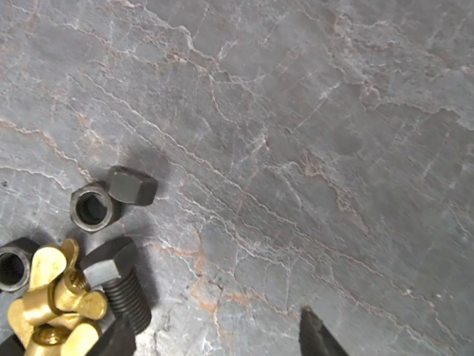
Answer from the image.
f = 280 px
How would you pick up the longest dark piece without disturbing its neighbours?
Grip it across its sides and lift it straight up, away from the pieces beside it.
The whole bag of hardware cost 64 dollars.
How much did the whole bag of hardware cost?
The whole bag cost 64 dollars.
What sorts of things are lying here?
Dark nuts, a dark bolt, brass-coloured wing nuts
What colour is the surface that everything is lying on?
The surface is grey with paler and brownish veins.
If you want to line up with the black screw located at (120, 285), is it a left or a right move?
Left.
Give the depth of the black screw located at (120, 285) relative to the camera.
125 millimetres.
